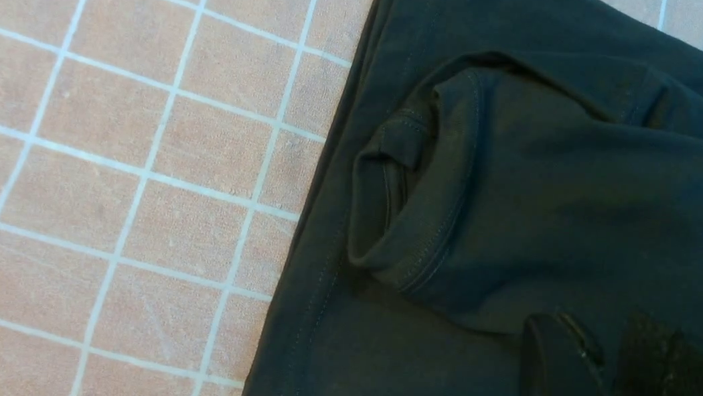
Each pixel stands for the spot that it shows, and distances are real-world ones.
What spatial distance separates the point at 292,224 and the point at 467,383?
0.113 meters

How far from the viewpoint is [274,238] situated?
28.1cm

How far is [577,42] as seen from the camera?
32.4 cm

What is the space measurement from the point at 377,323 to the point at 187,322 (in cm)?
8.5

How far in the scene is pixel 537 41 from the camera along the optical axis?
31.9 centimetres

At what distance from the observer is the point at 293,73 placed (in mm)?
292

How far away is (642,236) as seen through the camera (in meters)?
0.294

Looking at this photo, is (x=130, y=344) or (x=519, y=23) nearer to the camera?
(x=130, y=344)

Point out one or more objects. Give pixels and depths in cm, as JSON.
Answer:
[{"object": "rolled sleeve cuff", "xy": [404, 206], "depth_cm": 28.4}, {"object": "shirt", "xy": [578, 193], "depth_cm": 29.3}]

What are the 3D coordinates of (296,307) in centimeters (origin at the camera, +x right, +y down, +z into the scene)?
(-2.5, 5.0, 27.7)

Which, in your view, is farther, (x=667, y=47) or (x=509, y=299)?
(x=667, y=47)

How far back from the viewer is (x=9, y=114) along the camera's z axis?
26.0cm

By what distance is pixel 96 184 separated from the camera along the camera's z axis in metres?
0.265

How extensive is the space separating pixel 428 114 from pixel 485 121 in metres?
0.028

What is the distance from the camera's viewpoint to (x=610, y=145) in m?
0.296

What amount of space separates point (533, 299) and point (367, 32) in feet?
0.505

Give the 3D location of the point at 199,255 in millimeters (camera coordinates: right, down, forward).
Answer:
(-68, 26, 272)

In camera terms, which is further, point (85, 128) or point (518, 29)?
point (518, 29)
